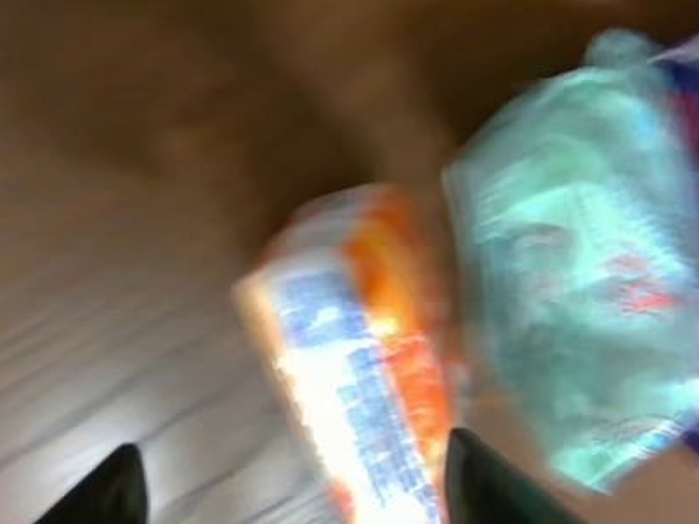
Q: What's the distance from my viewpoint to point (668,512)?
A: Roughly 23.6 cm.
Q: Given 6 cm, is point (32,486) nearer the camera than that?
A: No.
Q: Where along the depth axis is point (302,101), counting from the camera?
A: Roughly 15.1 cm.
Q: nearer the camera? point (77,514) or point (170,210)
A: Point (77,514).
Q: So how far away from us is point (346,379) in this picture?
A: Roughly 10.3 cm.
